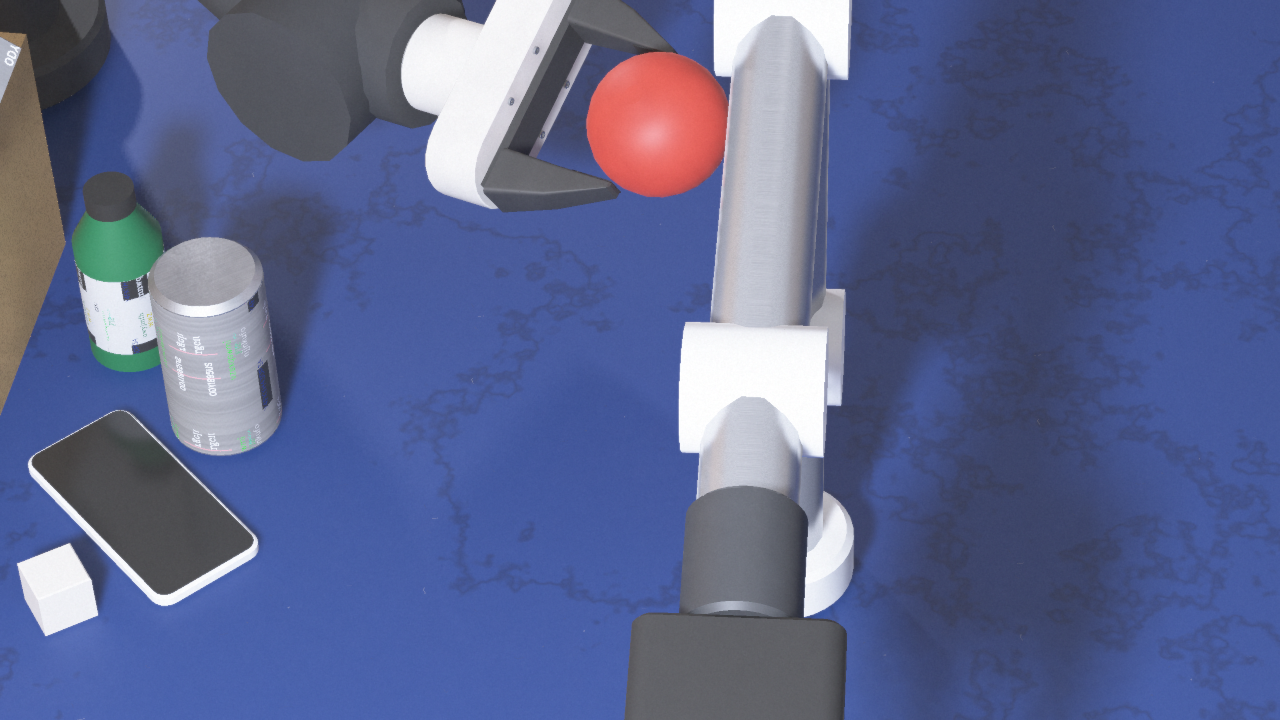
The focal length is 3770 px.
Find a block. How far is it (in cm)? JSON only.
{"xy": [57, 589], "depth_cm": 210.9}
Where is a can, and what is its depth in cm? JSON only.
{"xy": [215, 345], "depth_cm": 215.5}
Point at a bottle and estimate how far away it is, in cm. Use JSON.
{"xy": [117, 272], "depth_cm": 221.8}
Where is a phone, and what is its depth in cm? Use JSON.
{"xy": [143, 507], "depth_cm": 218.5}
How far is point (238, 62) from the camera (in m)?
2.248
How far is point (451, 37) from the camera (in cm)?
220.4
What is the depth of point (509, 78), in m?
2.174
